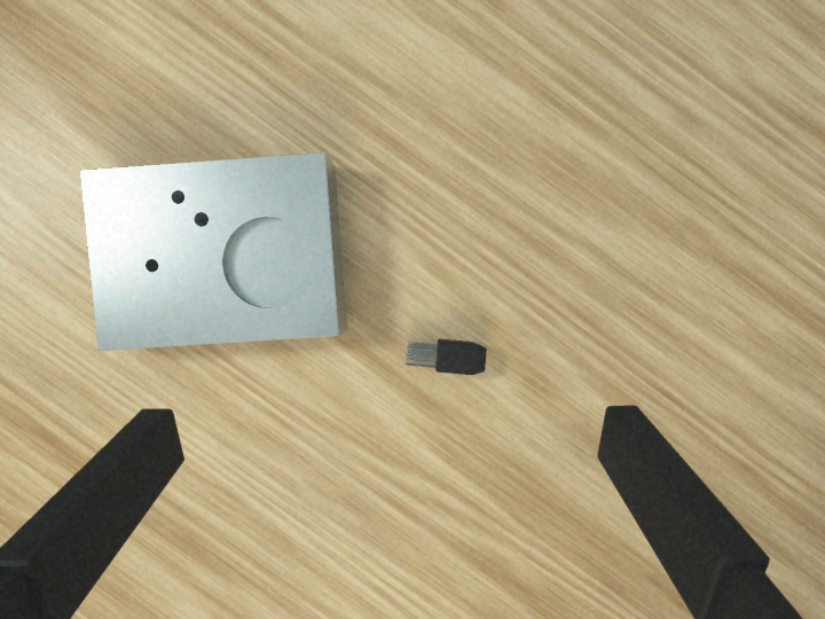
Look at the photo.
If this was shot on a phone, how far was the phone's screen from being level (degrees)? 3 degrees
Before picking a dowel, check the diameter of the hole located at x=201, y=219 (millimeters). 7 millimeters
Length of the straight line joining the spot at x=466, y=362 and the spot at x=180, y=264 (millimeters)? 140 millimeters
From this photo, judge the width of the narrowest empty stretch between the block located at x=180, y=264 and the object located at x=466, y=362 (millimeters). 31 millimeters
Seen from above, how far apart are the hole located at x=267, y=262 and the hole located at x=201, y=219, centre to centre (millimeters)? 36 millimeters
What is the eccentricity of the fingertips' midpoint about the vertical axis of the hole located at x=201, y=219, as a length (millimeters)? 113 millimeters
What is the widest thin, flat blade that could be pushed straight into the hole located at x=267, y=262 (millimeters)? 41 millimeters
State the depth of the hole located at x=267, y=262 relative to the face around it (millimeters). 4 millimeters
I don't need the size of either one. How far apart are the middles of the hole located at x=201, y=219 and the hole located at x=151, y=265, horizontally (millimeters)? 31 millimeters
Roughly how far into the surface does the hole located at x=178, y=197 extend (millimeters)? 8 millimeters
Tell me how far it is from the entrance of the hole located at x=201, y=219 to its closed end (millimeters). 8 millimeters
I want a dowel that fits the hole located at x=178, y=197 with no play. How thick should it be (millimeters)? 6 millimeters
